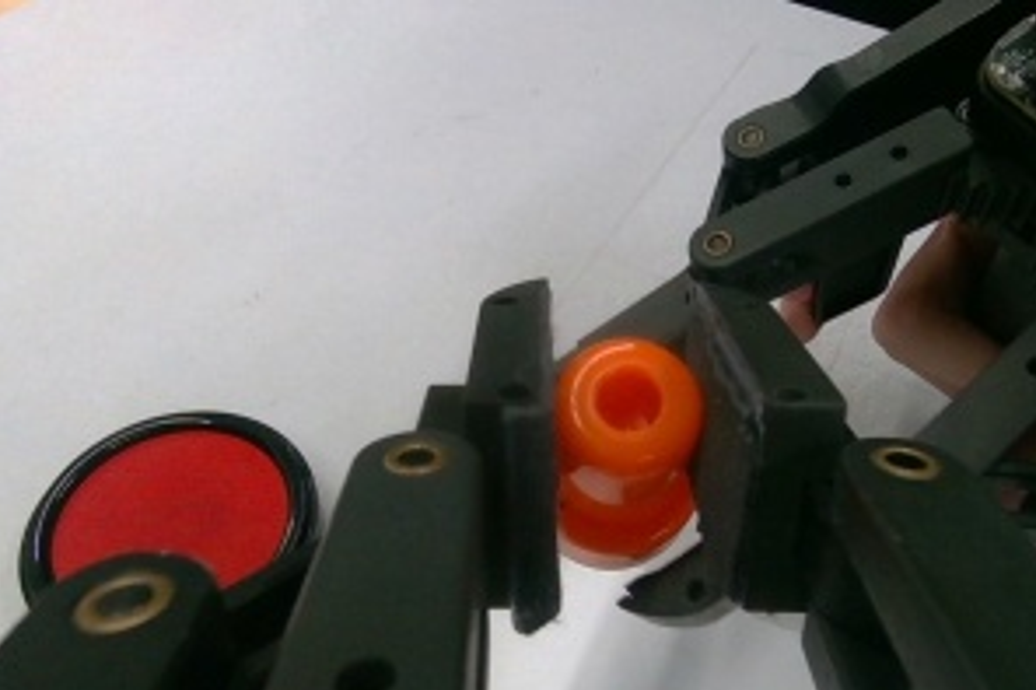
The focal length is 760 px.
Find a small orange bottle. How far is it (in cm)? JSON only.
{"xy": [631, 411], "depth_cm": 10.9}
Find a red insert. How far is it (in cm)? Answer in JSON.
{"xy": [187, 495], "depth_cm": 19.2}
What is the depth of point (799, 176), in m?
0.136
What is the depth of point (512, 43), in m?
0.363
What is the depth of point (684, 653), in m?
0.192
